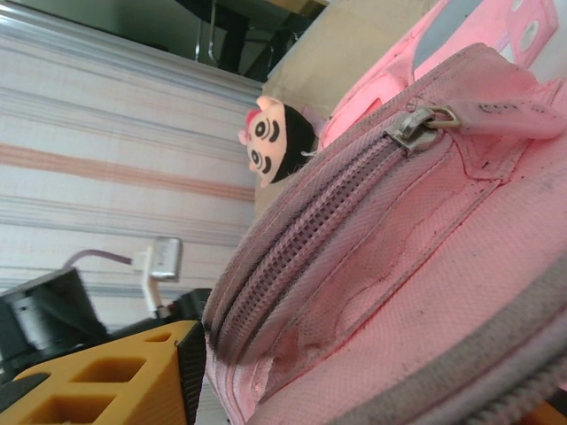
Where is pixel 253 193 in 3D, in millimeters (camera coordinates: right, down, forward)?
(-72, -42, 806)

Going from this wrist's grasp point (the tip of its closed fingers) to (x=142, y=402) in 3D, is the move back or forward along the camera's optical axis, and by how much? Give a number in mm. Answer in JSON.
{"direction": "back", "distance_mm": 37}

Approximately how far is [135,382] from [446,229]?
0.069 metres

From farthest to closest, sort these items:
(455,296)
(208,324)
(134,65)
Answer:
(134,65) > (208,324) > (455,296)

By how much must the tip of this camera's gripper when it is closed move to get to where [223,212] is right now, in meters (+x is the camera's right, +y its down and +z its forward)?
(-0.137, -0.035, 0.673)

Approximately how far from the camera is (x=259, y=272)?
7.9cm

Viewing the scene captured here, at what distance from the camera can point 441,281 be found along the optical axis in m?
0.067

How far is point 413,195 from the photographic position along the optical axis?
77 millimetres

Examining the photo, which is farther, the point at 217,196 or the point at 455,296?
the point at 217,196

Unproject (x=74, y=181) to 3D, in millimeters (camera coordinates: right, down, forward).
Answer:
(-393, -55, 642)

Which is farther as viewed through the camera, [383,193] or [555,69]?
[555,69]

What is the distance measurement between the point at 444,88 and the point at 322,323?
0.208ft

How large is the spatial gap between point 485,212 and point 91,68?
0.792 meters

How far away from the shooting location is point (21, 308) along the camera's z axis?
0.812 feet

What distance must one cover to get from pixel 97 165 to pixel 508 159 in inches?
28.35

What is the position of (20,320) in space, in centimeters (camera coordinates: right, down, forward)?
(-19.1, 7.9, 24.7)

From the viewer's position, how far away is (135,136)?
2.307 feet

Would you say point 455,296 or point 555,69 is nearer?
point 455,296

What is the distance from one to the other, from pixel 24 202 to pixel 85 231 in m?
0.108

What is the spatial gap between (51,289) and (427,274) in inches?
11.17

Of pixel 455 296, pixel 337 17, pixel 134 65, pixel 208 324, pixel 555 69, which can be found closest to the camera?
pixel 455 296

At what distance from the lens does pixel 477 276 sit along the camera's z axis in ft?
0.202

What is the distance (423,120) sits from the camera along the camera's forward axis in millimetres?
74

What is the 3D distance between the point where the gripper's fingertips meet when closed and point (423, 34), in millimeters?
253

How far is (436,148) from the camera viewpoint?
0.248 feet

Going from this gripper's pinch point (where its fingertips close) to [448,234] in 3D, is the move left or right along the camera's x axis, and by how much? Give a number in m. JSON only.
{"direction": "right", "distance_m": 0.034}

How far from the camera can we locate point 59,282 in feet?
0.876
